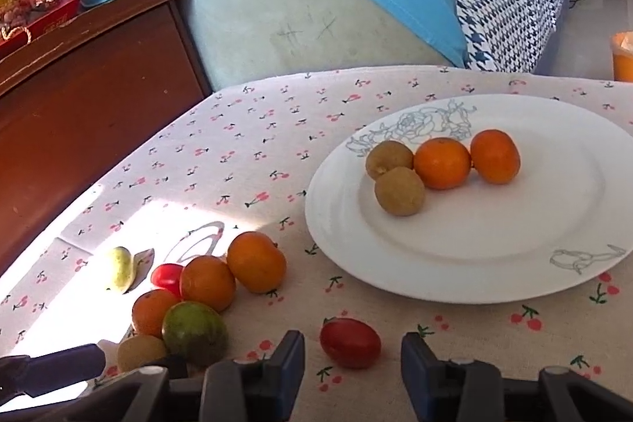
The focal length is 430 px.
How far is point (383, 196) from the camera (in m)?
0.236
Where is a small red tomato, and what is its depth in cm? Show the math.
Location: (353, 346)
Endpoints: (319, 341), (381, 345)
Apparent size = sqrt((381 - 319)^2 + (345 - 341)^2) = 62 px
Actual size: about 2.6 cm
Distance = focal length * actual size / apparent size = 430 * 2.6 / 62 = 18.0 cm
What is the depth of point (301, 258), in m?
0.242
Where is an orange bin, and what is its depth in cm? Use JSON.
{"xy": [631, 67], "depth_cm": 57.8}
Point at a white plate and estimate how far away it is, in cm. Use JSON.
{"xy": [579, 204], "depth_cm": 20.8}
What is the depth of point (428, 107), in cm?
32.0
